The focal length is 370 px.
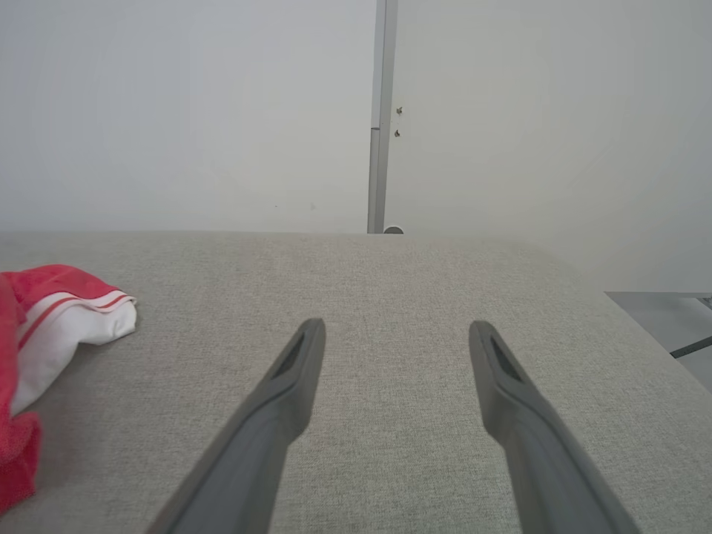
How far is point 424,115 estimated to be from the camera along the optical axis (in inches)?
24.35

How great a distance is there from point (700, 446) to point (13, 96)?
0.840 metres

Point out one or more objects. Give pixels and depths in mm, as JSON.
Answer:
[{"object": "table", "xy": [393, 274], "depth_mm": 354}, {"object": "smooth pale wall", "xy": [140, 112], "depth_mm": 552}]

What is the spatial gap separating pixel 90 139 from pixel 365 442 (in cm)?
61.5

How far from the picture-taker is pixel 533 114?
62.1 centimetres

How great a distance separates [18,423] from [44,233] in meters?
0.338

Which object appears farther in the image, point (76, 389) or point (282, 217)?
point (282, 217)

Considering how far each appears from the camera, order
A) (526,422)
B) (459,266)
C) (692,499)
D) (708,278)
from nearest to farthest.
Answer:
(526,422), (692,499), (459,266), (708,278)

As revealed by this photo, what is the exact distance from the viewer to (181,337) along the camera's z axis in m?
0.261

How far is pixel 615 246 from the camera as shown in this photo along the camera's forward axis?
774mm

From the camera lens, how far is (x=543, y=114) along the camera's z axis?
24.44 inches

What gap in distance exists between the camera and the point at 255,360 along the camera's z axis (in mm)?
246

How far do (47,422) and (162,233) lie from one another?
0.830 feet

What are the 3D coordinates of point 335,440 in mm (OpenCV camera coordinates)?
(-11, 95, 200)

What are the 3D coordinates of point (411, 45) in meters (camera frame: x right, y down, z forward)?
(0.086, -0.346, 0.559)

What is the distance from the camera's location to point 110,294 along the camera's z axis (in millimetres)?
282

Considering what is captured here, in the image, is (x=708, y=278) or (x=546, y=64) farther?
(x=708, y=278)

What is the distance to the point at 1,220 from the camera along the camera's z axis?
2.048 ft
